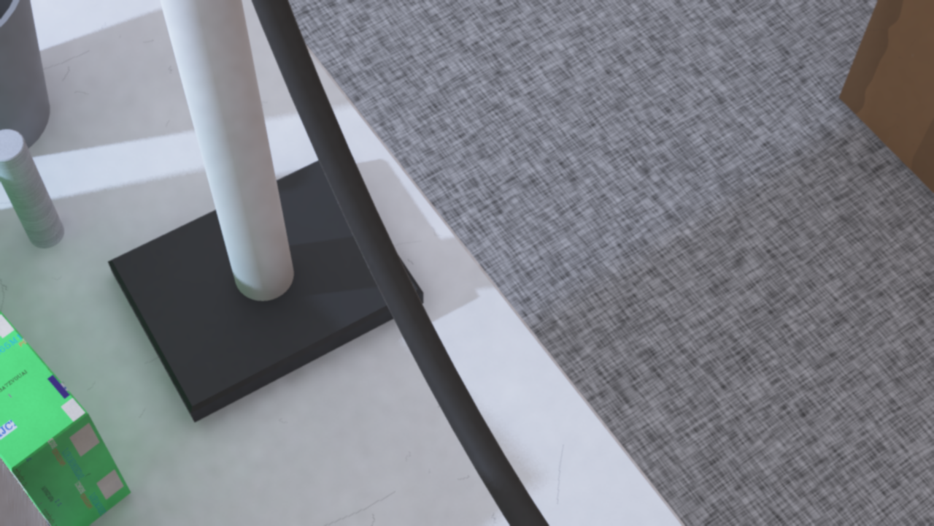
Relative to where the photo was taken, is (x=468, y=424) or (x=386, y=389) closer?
(x=468, y=424)

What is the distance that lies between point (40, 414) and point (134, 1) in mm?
304

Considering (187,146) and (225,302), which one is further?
(187,146)

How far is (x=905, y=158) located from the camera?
166.1cm

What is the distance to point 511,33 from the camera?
5.772ft

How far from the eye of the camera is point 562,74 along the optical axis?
5.673 ft

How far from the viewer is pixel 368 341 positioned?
0.698 metres

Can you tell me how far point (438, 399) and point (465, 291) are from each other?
0.867ft

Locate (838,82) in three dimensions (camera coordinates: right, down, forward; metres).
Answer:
(0.447, -0.217, 1.728)

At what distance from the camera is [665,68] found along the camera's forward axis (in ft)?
5.695

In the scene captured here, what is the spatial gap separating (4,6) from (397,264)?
0.376 m

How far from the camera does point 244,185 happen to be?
0.603 m

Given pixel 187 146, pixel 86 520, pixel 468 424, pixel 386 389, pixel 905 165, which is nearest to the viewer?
pixel 468 424

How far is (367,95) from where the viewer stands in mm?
1711

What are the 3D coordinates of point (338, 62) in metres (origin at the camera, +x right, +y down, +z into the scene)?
(-0.156, -0.242, 1.734)

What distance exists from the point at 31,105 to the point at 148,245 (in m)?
0.098

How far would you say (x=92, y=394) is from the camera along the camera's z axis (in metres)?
0.683

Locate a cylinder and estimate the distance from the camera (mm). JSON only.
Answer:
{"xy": [28, 191], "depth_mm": 677}
